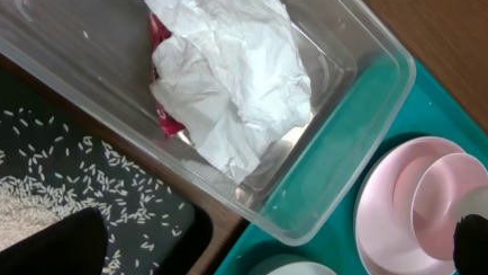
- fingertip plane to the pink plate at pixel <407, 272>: 23 cm
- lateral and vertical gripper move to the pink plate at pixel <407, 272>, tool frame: 15 cm right; 31 cm down
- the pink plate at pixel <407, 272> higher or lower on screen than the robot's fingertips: lower
